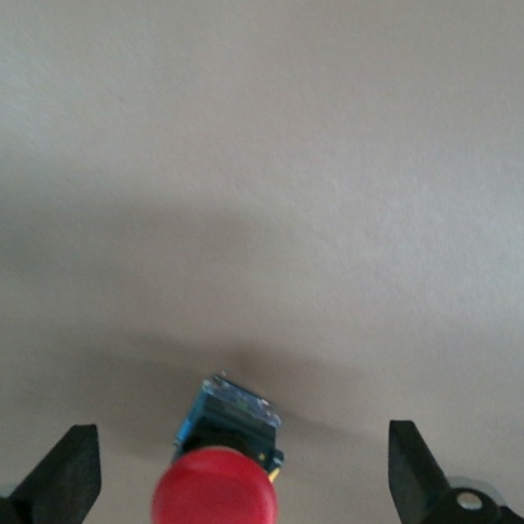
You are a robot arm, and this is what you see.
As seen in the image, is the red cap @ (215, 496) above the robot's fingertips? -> no
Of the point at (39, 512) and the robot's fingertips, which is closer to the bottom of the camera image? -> the point at (39, 512)
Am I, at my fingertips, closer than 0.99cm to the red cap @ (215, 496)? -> no
